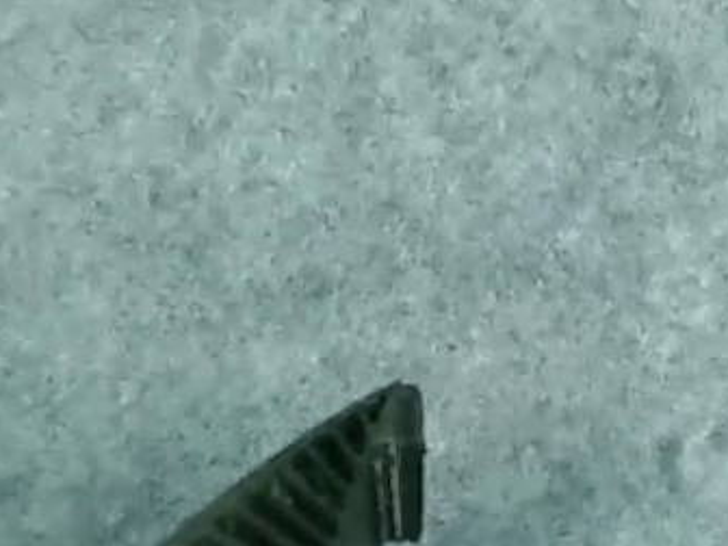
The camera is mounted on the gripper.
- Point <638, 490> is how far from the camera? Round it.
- 7 inches
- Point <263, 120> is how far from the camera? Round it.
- 8 inches
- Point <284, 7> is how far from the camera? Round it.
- 8 inches
